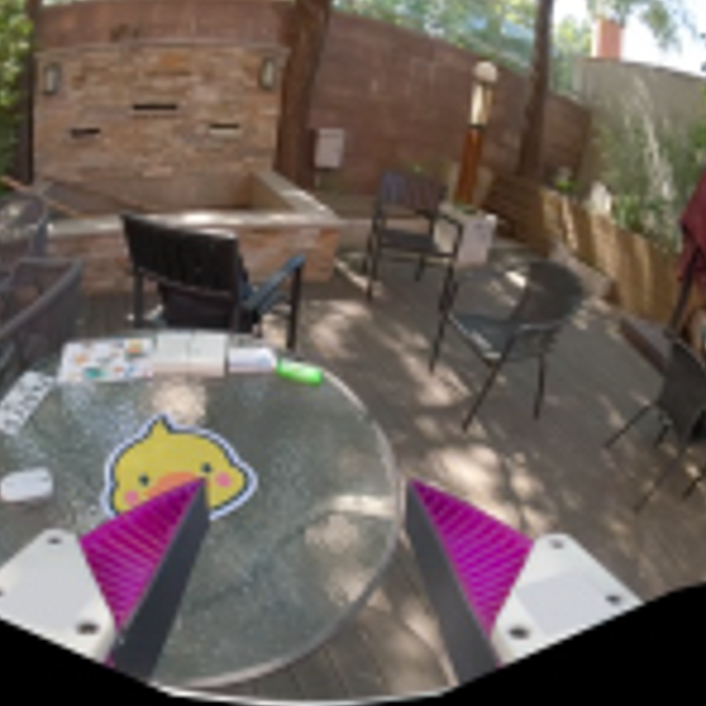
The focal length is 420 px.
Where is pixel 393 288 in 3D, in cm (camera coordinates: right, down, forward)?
(32.2, -49.9, 322.6)

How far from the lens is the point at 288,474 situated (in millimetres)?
658

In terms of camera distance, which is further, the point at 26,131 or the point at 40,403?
the point at 26,131

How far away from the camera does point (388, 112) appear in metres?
4.566

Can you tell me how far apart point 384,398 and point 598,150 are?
6.506 m

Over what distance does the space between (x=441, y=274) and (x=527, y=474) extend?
90.42 inches

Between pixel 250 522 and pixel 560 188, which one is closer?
pixel 250 522

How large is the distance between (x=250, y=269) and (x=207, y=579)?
2505 mm

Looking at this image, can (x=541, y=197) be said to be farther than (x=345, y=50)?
Yes

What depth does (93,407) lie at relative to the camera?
667 millimetres

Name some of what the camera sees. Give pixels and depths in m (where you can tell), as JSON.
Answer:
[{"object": "brick wall", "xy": [178, 97], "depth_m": 3.304}, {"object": "mouse", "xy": [26, 488], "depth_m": 0.463}, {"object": "round glass table", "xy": [307, 589]}]

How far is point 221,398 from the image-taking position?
77.7 centimetres

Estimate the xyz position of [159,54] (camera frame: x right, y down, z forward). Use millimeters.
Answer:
(-1791, -2897, 2939)

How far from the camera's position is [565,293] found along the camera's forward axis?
1.889 m

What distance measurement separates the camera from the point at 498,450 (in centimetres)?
189.6

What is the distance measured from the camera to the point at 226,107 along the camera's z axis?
11.719 ft

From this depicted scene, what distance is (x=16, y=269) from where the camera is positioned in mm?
1137

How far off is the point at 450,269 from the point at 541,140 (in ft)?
12.454
